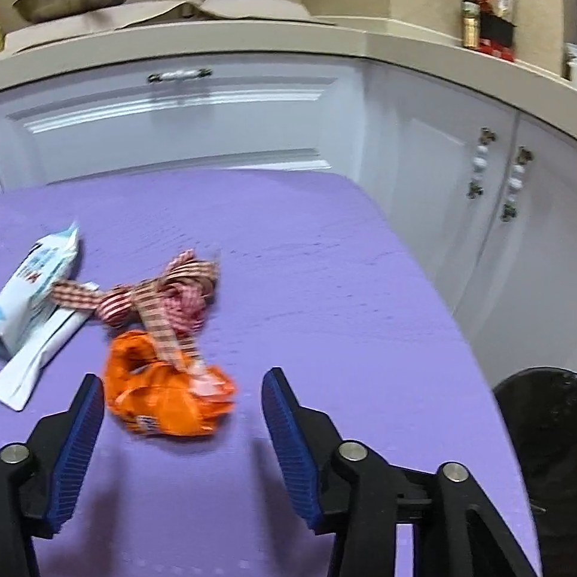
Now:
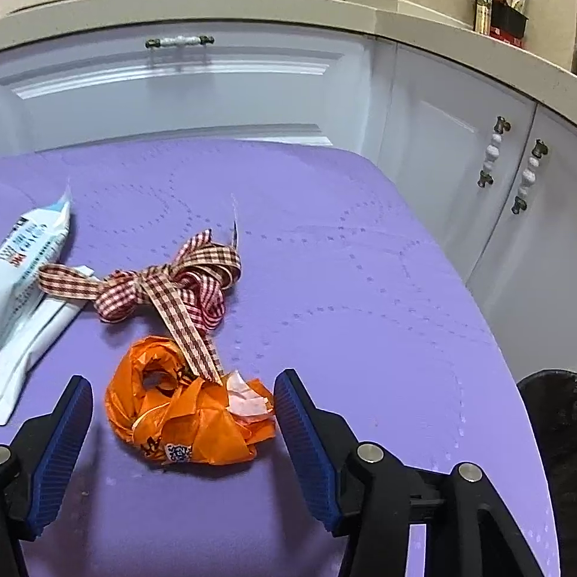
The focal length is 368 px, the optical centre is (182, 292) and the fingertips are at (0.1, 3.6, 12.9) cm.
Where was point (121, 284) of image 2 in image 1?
[118, 295]
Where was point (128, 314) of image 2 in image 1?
[126, 321]
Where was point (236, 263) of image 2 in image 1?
[214, 275]
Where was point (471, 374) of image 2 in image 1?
[437, 370]
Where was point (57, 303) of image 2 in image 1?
[67, 312]
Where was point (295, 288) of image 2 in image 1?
[270, 296]
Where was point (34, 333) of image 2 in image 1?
[48, 336]
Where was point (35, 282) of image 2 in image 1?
[49, 295]
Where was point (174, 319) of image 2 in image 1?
[152, 318]
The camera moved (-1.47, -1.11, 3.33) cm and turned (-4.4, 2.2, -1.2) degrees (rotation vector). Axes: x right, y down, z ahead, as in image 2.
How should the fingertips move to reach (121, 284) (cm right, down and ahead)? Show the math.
Match in image 1: (118, 295)
Lens distortion: small
With the camera's turn undone = (118, 295) rotated by (4.4, -2.2, 1.2) degrees = (103, 265)
Shift in y = 265 - 284 = -19 px
Pixels from centre = 265 - 292 = -27 px
Depth = (focal length * move down - pixels from centre * move ahead) / shift = (368 * (-1.11) - (-27) * 3.33) / (-19) = (-408.48 - (-89.91)) / (-19) = -318.57 / (-19) = 16.8 cm
Right of the camera = (x - centre x) * depth / focal length = (121 - 182) * 16.8 / 368 = -2.8 cm
Down from the camera = (y - centre y) * depth / focal length = (284 - 292) * 16.8 / 368 = -0.4 cm
From the fingertips = (right, down, depth) - fingertips = (-2.8, -0.4, 16.8) - (0.1, 3.6, 12.9) = (-2.9, -4.0, 3.9) cm
Would closing now pinch that exact spot? no
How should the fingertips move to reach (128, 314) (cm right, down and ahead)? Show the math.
Match in image 1: (126, 321)
Lens distortion: small
With the camera's turn undone = (126, 321) rotated by (4.4, -2.2, 1.2) degrees = (111, 291)
Shift in y = 291 - 314 = -23 px
Pixels from centre = 291 - 292 = -1 px
Depth = (focal length * move down - pixels from centre * move ahead) / shift = (368 * (-1.11) - (-1) * 3.33) / (-23) = (-408.48 - (-3.33)) / (-23) = -405.15 / (-23) = 17.6 cm
Right of the camera = (x - centre x) * depth / focal length = (128 - 182) * 17.6 / 368 = -2.6 cm
Down from the camera = (y - centre y) * depth / focal length = (314 - 292) * 17.6 / 368 = 1.1 cm
From the fingertips = (right, down, depth) - fingertips = (-2.6, 1.1, 17.6) - (0.1, 3.6, 12.9) = (-2.7, -2.5, 4.7) cm
Would closing now pinch that exact spot? no
